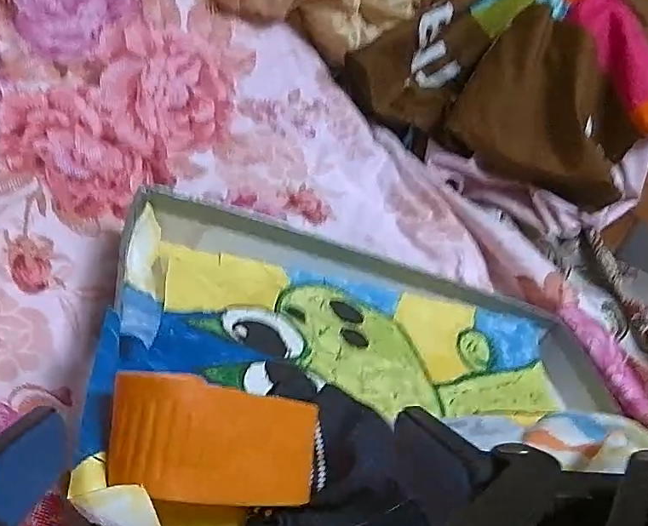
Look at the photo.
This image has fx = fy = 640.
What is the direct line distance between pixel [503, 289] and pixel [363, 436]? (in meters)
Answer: Around 0.328m, point to point.
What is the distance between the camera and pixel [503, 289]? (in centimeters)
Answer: Somewhere near 56.4cm.
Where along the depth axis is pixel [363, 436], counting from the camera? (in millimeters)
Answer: I'd say 275mm.
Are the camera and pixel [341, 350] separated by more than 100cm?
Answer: no
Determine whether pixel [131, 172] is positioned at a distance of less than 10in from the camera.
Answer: no
